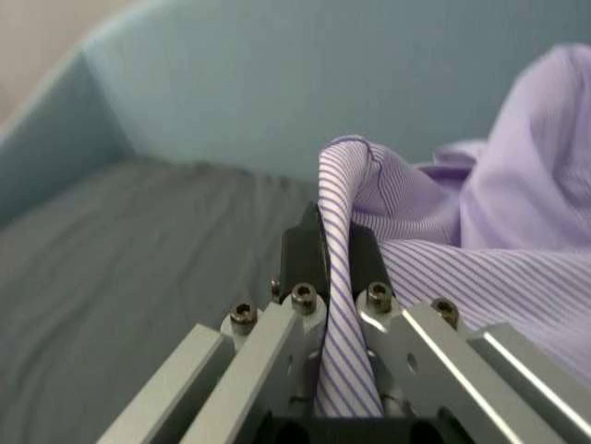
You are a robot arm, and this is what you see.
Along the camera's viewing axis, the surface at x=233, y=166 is 31.9 inches out.
